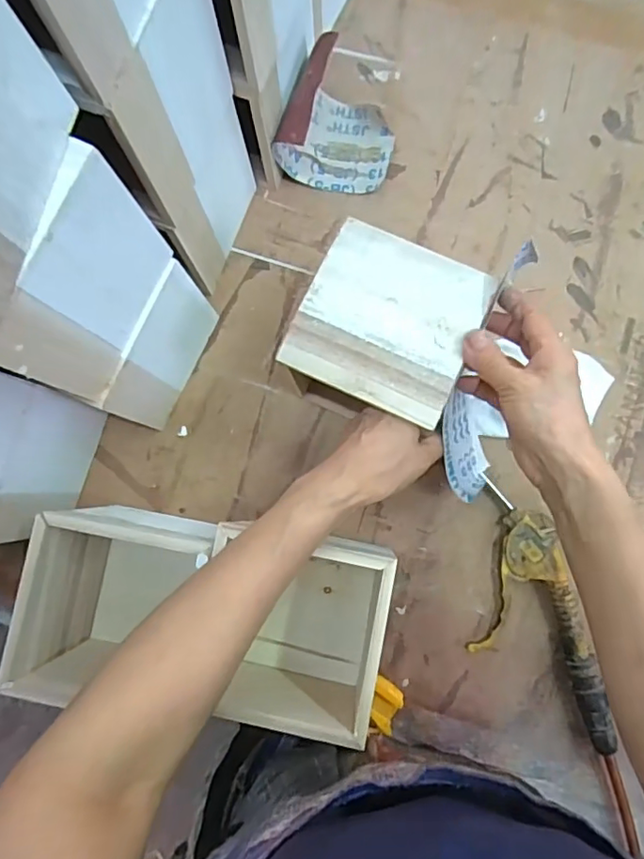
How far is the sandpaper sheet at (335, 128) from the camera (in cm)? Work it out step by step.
Opposite edges: (332, 31), (332, 192)
True size ≈ 14.1 cm
Apparent size = 192 - 31 = 161 px
Focal length ≈ 550 px
Distance from the camera = focal length × true size / apparent size = 550 × 14.1 / 161 = 48.2 cm
